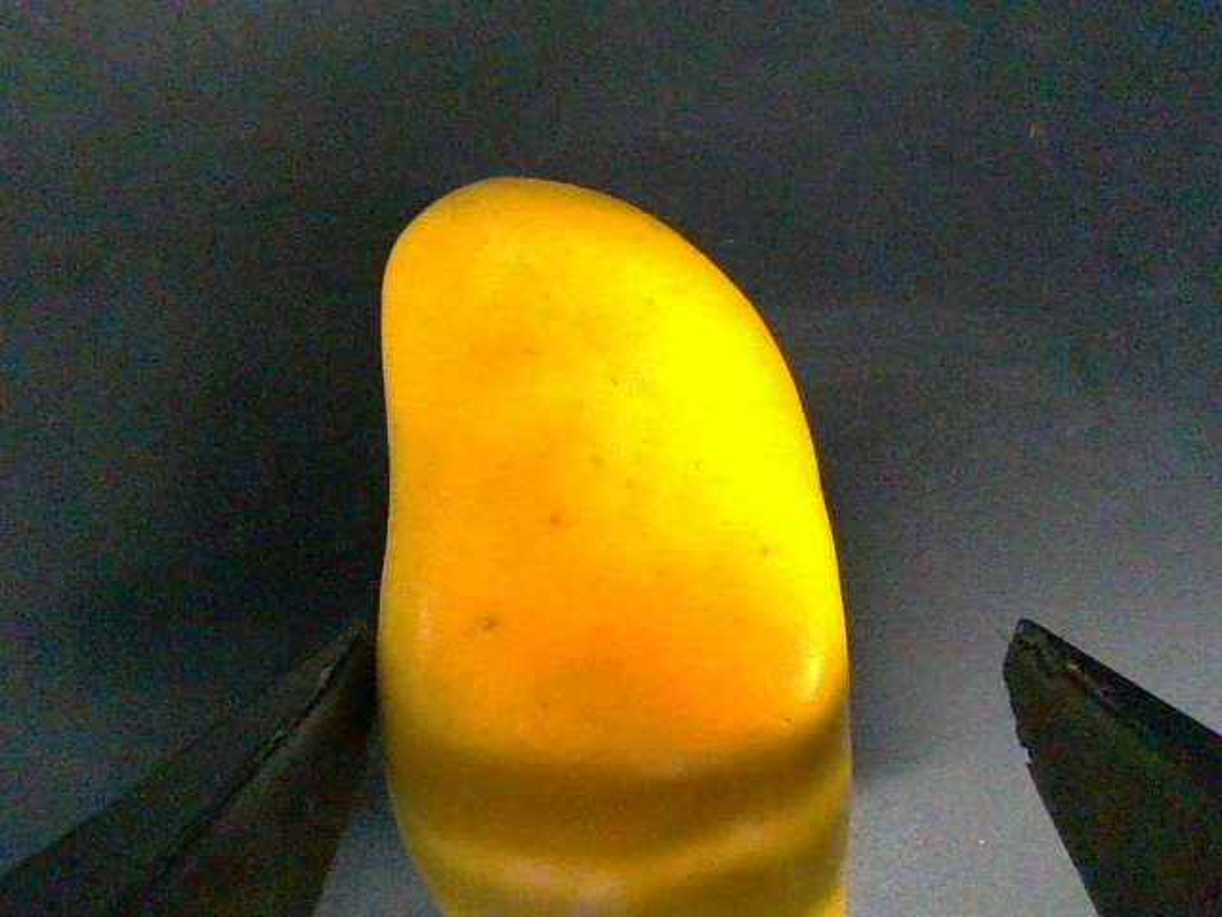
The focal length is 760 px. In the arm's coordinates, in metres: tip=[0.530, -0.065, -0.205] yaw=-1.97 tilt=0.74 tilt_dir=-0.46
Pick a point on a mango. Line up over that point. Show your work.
Mango: pixel (611, 554)
Going straight down, the gripper lands at: (671, 637)
Error right in the image ~ -0.010 m
Error up in the image ~ 0.008 m
Image right, in the arm's axes = (cos(yaw), sin(yaw)) = (cos(-1.97), sin(-1.97)) = (-0.389, -0.921)
Image up, in the arm's axes = (-sin(yaw), cos(yaw)) = (0.921, -0.389)
Move = error right * image right + error up * image up = -0.010 * (-0.389, -0.921) + 0.008 * (0.921, -0.389) = (0.011, 0.006) m
Goal = tip + move = (0.530, -0.065) + (0.011, 0.006) = (0.541, -0.059) m
Length of the move = sqrt(0.011**2 + 0.006**2) = 0.013 m
Lined up already (within 0.02 m)? 0.013 < 0.02, so yes
